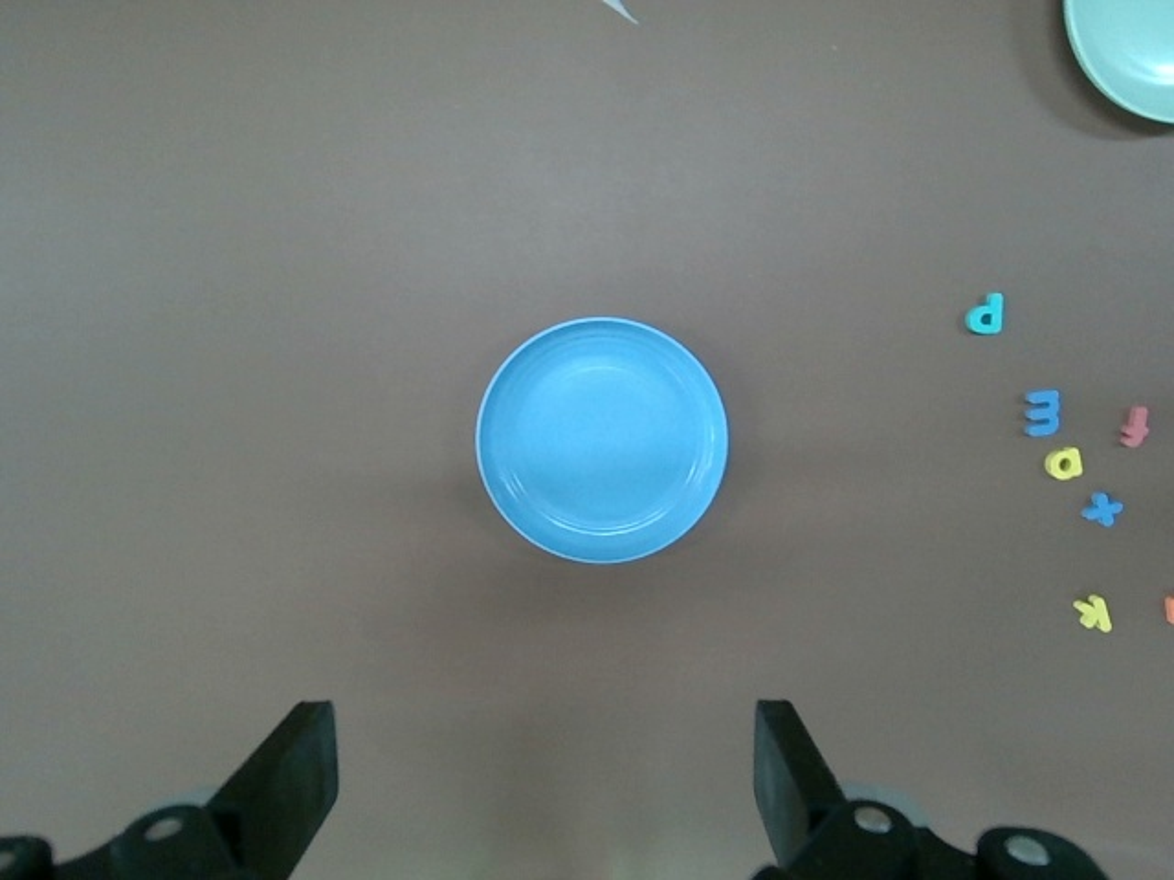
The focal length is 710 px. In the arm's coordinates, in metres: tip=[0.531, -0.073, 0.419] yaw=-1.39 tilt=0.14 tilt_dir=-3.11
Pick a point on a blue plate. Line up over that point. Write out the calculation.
Blue plate: pixel (602, 442)
Going straight down, the gripper lands at: (589, 410)
Gap right in the image ≈ 0.010 m
Gap up in the image ≈ -0.026 m
Image right, in the arm's axes = (cos(yaw), sin(yaw)) = (cos(-1.39), sin(-1.39)) = (0.180, -0.984)
Image up, in the arm's axes = (-sin(yaw), cos(yaw)) = (0.984, 0.180)
Move = gap right · image right + gap up · image up = 0.010 · (0.180, -0.984) + (-0.026) · (0.984, 0.180) = (-0.024, -0.015) m
Target = tip + move = (0.531, -0.073) + (-0.024, -0.015) = (0.507, -0.088) m
Distance to move = √((-0.024)² + (-0.015)²) = 0.028 m
Lined up to begin with (within 0.02 m)? 0.028 ≥ 0.02, so no
